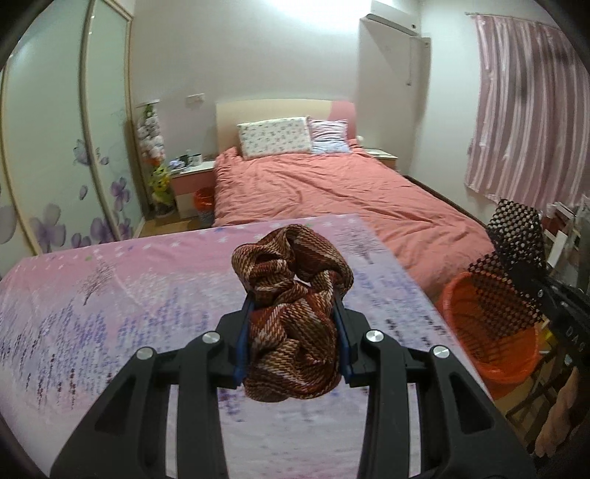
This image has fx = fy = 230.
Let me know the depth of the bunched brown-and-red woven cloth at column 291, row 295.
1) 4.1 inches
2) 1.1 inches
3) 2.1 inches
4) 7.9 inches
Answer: 1) 4.1 inches
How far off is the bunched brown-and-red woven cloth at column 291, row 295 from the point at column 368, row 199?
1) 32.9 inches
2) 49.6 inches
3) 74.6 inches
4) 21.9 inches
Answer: 2) 49.6 inches
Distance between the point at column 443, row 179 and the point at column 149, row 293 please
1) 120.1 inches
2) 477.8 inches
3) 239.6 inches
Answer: 1) 120.1 inches
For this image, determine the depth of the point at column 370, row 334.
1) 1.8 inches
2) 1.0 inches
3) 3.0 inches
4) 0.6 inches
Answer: 3) 3.0 inches
